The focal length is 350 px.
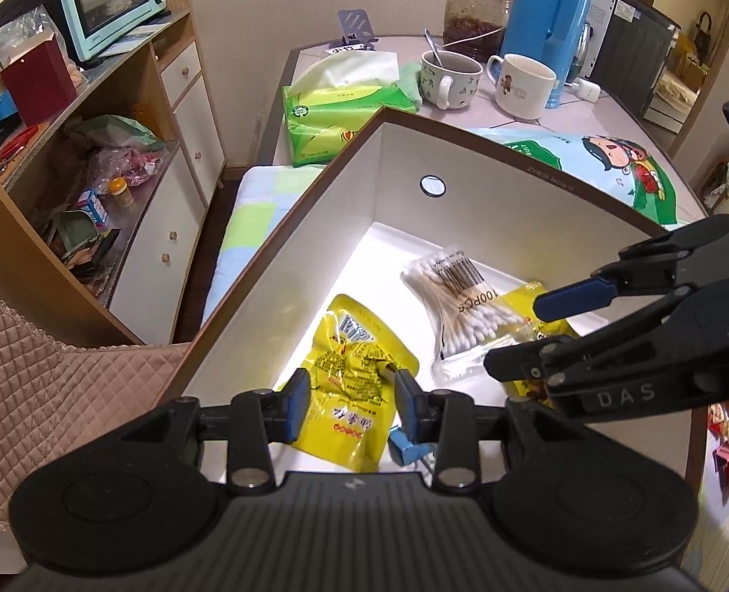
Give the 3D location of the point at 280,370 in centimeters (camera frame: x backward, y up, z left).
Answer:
(-23.2, -5.0, 5.7)

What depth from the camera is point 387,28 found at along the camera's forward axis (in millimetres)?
911

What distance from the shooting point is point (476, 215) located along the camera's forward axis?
0.845 ft

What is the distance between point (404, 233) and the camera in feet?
1.007

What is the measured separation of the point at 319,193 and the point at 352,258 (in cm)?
11.5

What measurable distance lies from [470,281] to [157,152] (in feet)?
3.066

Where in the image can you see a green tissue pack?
(341,112)

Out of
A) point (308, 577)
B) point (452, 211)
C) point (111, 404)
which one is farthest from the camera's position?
point (111, 404)

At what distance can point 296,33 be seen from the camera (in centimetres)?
90.3

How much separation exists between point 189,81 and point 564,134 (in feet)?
3.519

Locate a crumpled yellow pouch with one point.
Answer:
(356, 367)

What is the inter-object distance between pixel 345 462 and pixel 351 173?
183 millimetres

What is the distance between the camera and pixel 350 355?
0.222 meters

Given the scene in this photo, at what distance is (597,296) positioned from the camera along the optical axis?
0.528 ft

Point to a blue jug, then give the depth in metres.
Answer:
(545, 37), 0.382 metres

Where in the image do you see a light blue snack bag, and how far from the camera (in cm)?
[611,164], 31.1 cm

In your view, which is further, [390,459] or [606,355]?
[390,459]

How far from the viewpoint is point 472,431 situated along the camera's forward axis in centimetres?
7.8

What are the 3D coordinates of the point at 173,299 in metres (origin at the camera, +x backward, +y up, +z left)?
(-0.920, -0.012, 0.554)

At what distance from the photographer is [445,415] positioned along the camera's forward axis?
88mm

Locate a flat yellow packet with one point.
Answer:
(554, 330)
